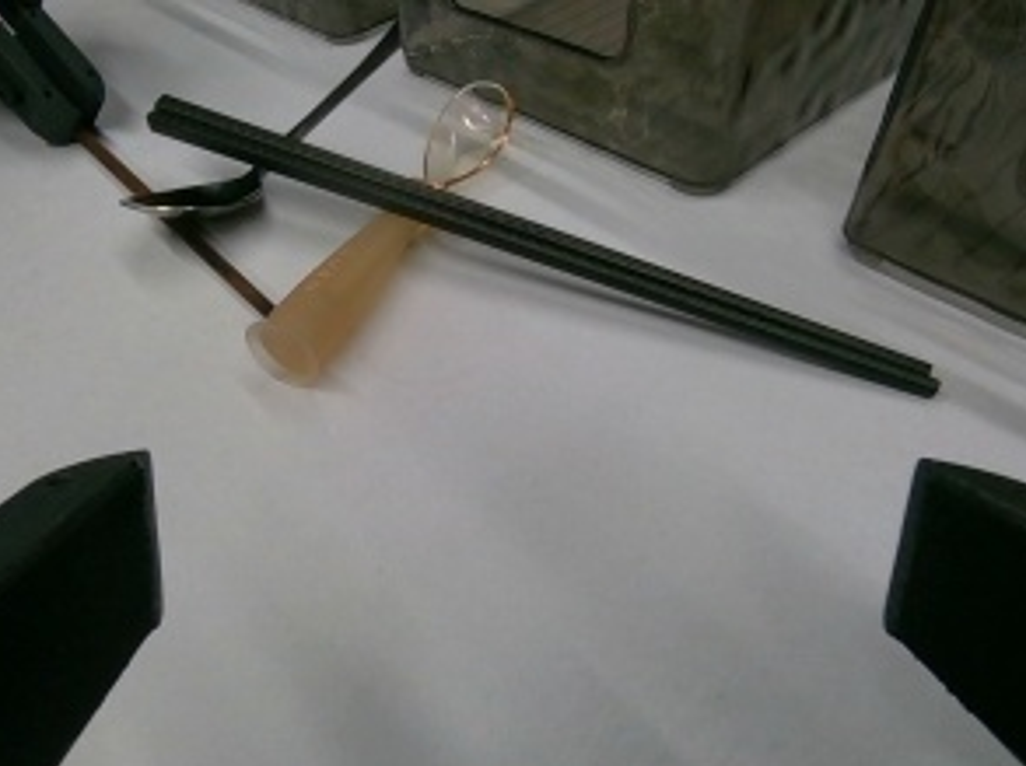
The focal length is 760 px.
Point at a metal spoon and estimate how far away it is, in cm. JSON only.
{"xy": [215, 201], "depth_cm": 23.9}
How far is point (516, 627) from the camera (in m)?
0.146
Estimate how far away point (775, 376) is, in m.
0.180
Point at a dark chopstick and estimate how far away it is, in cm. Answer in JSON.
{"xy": [183, 120], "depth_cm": 23.8}
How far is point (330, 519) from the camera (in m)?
0.167
